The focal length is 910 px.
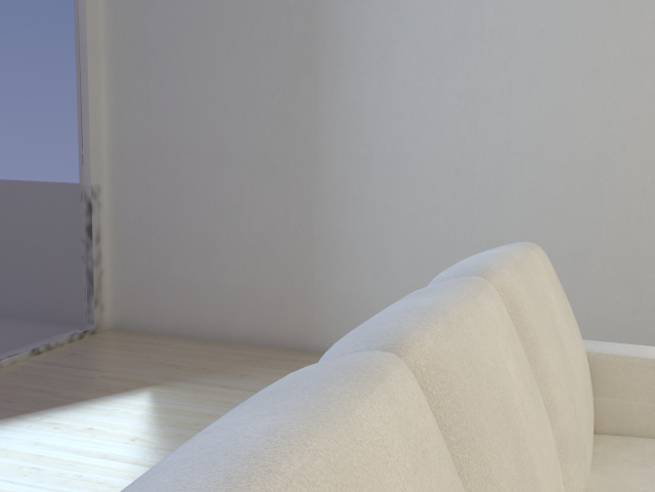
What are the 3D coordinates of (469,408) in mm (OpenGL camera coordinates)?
(179, -205, -1140)

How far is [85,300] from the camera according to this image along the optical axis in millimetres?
4674

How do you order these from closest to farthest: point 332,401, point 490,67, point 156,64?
point 332,401, point 490,67, point 156,64

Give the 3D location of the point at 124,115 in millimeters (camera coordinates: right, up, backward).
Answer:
(-1034, 662, -4650)

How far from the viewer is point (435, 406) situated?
109 centimetres

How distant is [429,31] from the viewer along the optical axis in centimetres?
408

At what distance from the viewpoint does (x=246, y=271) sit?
452cm

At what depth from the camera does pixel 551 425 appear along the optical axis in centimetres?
163

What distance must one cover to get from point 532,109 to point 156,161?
6.16 feet

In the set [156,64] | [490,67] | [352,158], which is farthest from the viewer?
[156,64]

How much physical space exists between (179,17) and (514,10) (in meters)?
1.61

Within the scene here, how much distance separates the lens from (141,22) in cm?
455

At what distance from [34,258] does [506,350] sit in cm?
333

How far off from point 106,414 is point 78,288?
1.33 metres

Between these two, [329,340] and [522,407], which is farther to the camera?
[329,340]

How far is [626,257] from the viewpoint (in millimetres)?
3904

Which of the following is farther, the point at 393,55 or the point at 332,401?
the point at 393,55

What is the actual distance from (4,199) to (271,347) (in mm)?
1439

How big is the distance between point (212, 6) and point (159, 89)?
1.60ft

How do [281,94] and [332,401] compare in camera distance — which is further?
[281,94]

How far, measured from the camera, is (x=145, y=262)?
4.71m

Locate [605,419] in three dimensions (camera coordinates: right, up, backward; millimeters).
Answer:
(685, -428, -2225)

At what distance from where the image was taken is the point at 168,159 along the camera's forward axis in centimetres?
459
